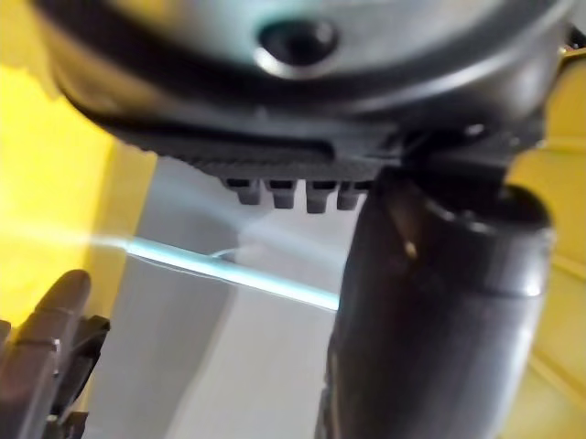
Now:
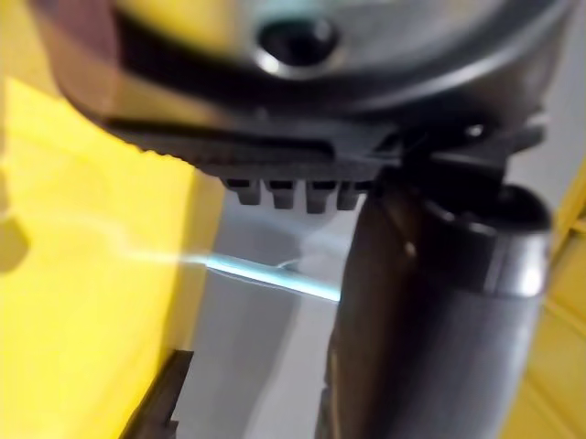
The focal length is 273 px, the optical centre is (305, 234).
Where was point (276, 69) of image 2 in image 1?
moved
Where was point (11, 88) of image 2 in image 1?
out of view
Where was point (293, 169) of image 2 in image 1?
on the gripper
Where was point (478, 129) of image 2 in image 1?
on the gripper
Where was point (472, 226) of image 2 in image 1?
on the gripper
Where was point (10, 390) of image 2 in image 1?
out of view
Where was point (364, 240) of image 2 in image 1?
on the gripper
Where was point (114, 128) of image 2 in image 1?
on the gripper
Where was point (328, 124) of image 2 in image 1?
on the gripper
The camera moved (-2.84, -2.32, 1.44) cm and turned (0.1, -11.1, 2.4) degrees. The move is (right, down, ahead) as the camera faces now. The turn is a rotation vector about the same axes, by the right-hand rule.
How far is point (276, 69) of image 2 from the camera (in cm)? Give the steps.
In image 1: it moved, so can't triangulate
Depth ≈ 4.3 cm
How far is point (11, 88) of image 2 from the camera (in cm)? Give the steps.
In image 1: out of view, so can't triangulate
Depth ≈ 9.5 cm
